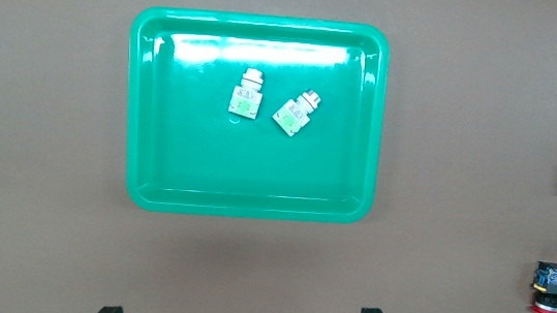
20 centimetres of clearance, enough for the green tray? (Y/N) N
